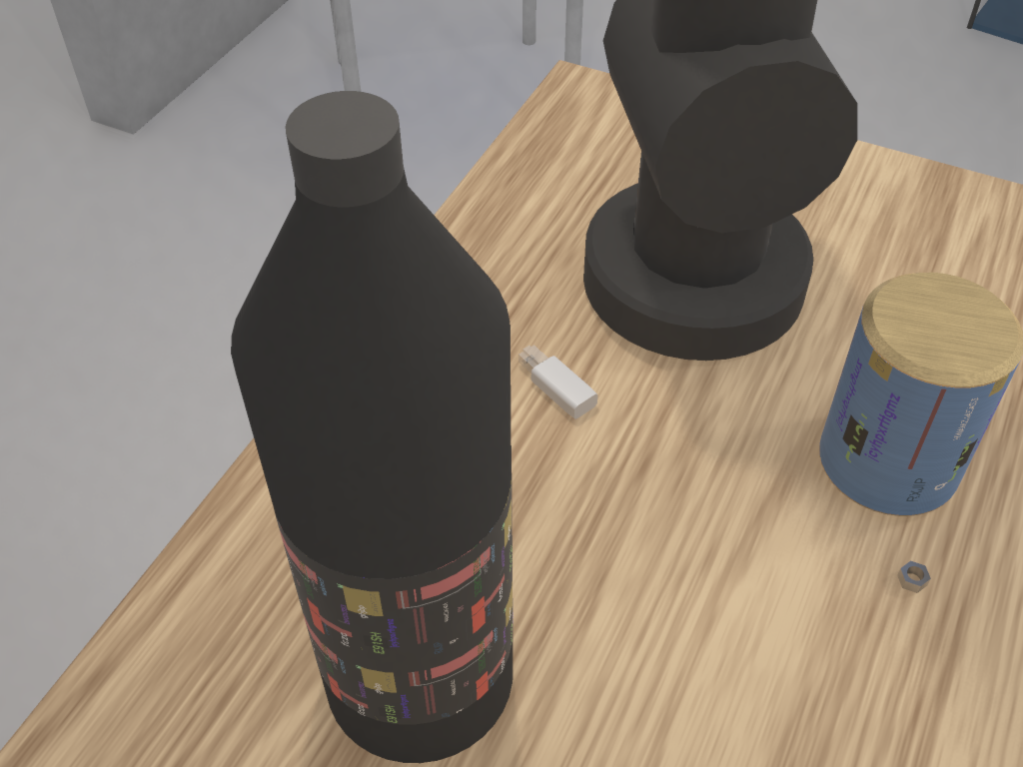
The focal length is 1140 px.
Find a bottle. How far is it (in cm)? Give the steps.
Location: (385, 438)
Edges: (251, 428), (510, 425)
Apparent size = sqrt((510 - 251)^2 + (428 - 425)^2) = 259 px
True size: about 8.3 cm
Distance = focal length * true size / apparent size = 1140 * 8.3 / 259 = 36.5 cm
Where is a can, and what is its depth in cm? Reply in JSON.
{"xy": [918, 391], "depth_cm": 52.0}
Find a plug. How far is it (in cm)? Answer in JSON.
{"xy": [558, 382], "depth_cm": 63.9}
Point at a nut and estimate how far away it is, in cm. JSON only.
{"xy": [917, 571], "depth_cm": 56.7}
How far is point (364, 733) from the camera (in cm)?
49.7
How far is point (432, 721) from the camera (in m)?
0.478
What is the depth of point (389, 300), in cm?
31.9
